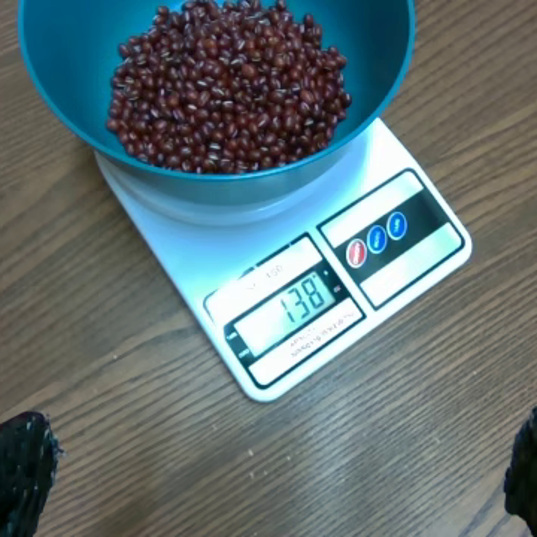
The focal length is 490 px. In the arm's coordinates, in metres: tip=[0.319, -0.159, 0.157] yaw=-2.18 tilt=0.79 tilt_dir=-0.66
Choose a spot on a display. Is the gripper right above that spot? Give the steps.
Display: at (297, 305)
Spot straight below the gripper: (272, 439)
Gap right in the image ≈ 0.012 m
Gap up in the image ≈ 0.067 m
Image right, in the arm's axes = (cos(yaw), sin(yaw)) = (cos(-2.18), sin(-2.18)) = (-0.572, -0.820)
Image up, in the arm's axes = (-sin(yaw), cos(yaw)) = (0.820, -0.572)
Move = gap right * image right + gap up * image up = 0.012 * (-0.572, -0.820) + 0.067 * (0.820, -0.572) = (0.048, -0.048) m
Target = tip + move = (0.319, -0.159) + (0.048, -0.048) = (0.367, -0.207) m
Length of the move = sqrt(0.048^2 + (-0.048)^2) = 0.068 m
Lined up (within 0.02 m)? 0.068 >= 0.02, so no
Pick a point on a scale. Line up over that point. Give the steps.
Scale: at (294, 269)
Spot straight below the gripper: (272, 439)
Gap right in the image ≈ 0.010 m
Gap up in the image ≈ 0.086 m
Image right, in the arm's axes = (cos(yaw), sin(yaw)) = (cos(-2.18), sin(-2.18)) = (-0.572, -0.820)
Image up, in the arm's axes = (-sin(yaw), cos(yaw)) = (0.820, -0.572)
Move = gap right * image right + gap up * image up = 0.010 * (-0.572, -0.820) + 0.086 * (0.820, -0.572) = (0.065, -0.057) m
Target = tip + move = (0.319, -0.159) + (0.065, -0.057) = (0.384, -0.216) m
Length of the move = sqrt(0.065^2 + (-0.057)^2) = 0.086 m
Lined up already (within 0.02 m)? 0.086 >= 0.02, so no
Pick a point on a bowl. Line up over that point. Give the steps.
Bowl: at (72, 30)
Spot straight below the gripper: (272, 439)
Gap right in the image ≈ -0.098 m
Gap up in the image ≈ 0.181 m
Image right, in the arm's axes = (cos(yaw), sin(yaw)) = (cos(-2.18), sin(-2.18)) = (-0.572, -0.820)
Image up, in the arm's axes = (-sin(yaw), cos(yaw)) = (0.820, -0.572)
Move = gap right * image right + gap up * image up = -0.098 * (-0.572, -0.820) + 0.181 * (0.820, -0.572) = (0.204, -0.023) m
Target = tip + move = (0.319, -0.159) + (0.204, -0.023) = (0.523, -0.182) m
Length of the move = sqrt(0.204^2 + (-0.023)^2) = 0.205 m
Lined up already (within 0.02 m)? 0.205 >= 0.02, so no
